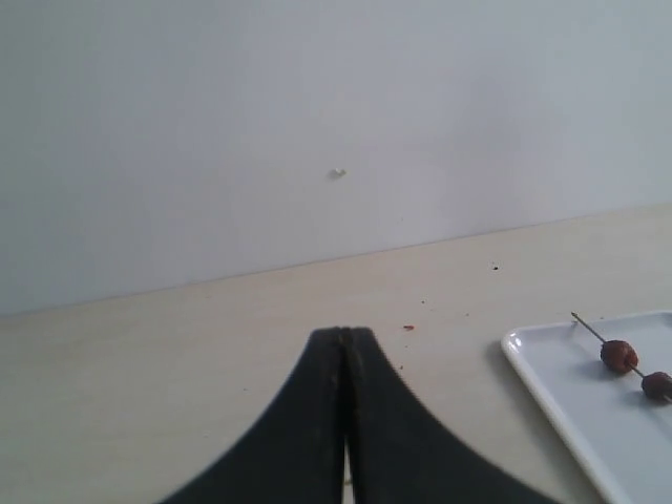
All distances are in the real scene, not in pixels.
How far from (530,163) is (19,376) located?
0.660m

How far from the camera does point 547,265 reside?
2.067 feet

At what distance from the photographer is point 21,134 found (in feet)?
1.869

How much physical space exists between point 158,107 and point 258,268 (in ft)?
0.782

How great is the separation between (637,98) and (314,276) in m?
0.498

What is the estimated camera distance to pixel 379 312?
1.851ft

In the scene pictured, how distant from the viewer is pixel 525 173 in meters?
0.718

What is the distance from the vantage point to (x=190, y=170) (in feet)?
2.040

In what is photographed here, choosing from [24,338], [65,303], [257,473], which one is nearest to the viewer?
[257,473]

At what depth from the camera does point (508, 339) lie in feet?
1.590

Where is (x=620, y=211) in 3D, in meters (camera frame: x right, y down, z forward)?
(0.420, -0.025, 0.767)

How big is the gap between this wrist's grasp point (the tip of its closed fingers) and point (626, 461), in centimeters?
32.7

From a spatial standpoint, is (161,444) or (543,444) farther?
(161,444)

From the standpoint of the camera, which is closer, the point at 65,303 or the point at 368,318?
the point at 368,318

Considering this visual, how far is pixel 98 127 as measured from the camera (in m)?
0.582

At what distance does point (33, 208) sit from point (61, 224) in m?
0.034

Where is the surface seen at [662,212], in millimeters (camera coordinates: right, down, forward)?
(469, -23, 746)

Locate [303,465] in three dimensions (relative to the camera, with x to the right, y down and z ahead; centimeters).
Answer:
(-0.4, 3.0, 6.7)

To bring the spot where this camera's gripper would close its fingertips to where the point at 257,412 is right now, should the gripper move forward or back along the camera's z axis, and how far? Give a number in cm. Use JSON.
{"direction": "forward", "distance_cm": 31.5}

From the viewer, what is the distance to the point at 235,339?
542 mm

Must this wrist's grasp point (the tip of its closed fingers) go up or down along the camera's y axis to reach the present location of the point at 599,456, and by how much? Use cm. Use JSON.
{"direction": "down", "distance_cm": 12.4}

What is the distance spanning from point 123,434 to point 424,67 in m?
0.502

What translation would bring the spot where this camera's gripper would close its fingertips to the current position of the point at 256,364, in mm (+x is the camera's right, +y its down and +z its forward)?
(-76, 99, 377)

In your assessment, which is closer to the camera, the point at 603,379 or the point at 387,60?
the point at 603,379

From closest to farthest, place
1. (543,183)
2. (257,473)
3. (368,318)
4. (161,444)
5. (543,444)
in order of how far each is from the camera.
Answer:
(257,473) < (543,444) < (161,444) < (368,318) < (543,183)

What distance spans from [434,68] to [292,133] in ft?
0.623

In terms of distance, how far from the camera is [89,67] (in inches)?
21.90
